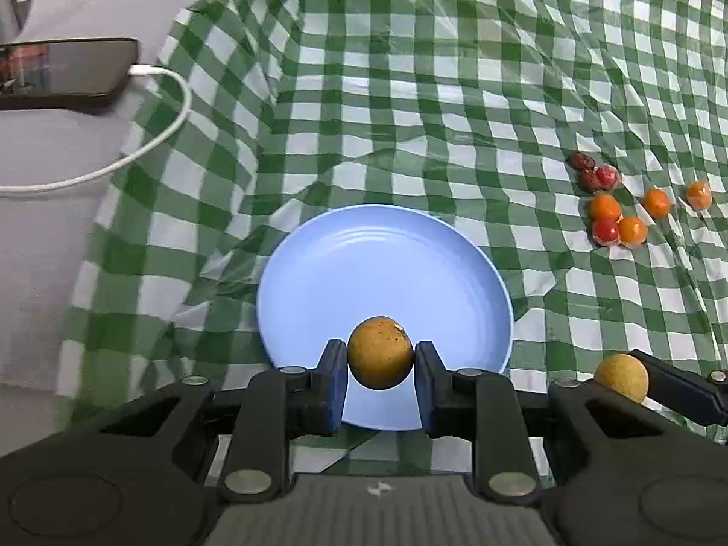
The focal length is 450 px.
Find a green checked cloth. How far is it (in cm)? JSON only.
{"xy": [487, 51], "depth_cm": 57.2}
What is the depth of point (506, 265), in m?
0.409
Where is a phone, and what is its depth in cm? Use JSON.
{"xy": [44, 74], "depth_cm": 23.2}
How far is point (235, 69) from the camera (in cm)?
41.1
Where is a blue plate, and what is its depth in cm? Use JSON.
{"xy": [336, 274], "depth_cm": 36.6}
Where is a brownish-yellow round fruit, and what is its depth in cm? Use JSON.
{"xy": [380, 353], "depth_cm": 13.7}
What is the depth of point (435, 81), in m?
0.570
